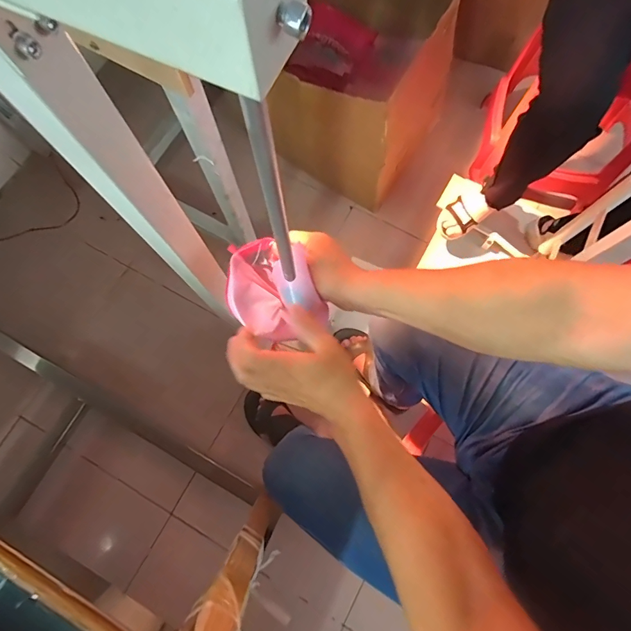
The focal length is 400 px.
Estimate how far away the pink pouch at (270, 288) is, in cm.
48.0
